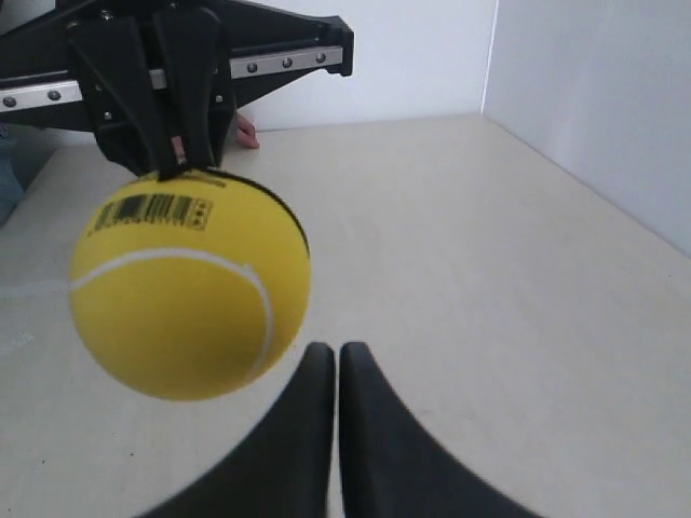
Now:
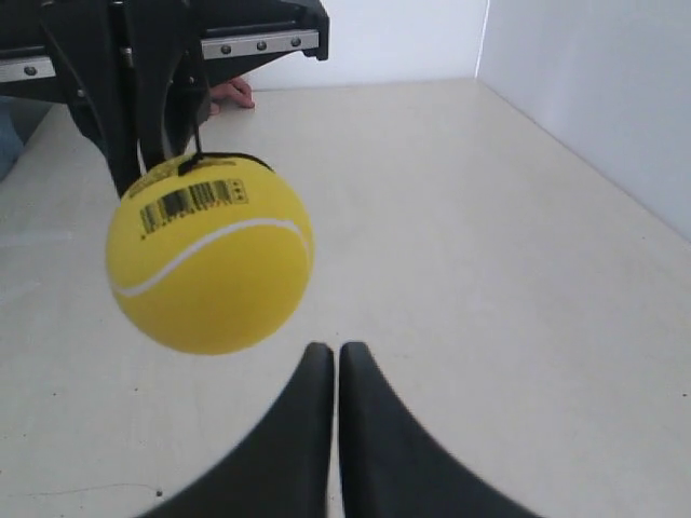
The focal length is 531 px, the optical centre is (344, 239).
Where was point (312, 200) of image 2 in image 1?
[319, 241]
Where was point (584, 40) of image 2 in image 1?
[594, 71]
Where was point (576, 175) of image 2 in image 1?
[592, 208]
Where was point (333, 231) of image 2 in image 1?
[341, 273]
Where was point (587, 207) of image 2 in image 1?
[608, 242]
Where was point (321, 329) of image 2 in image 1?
hidden
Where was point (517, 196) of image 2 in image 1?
[533, 232]
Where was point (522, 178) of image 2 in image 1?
[536, 213]
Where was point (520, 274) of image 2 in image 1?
[543, 316]
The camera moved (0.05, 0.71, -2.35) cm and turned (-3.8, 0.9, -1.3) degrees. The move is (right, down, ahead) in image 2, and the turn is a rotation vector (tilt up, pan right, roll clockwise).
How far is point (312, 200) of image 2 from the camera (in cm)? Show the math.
In image 1: (319, 241)
Lens distortion: small
Corrected for the turn = (319, 241) rotated by (3.8, -0.9, 1.3) degrees = (311, 205)
Shift in y = 205 - 200 = 5 px, too small to triangulate
Depth by eye ~ 58.0 cm
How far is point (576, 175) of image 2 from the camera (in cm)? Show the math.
In image 1: (592, 208)
Lens distortion: small
Corrected for the turn = (592, 208) rotated by (3.8, -0.9, 1.3) degrees = (584, 178)
Shift in x = 584 - 576 = 8 px, too small to triangulate
Depth by eye ~ 64.0 cm
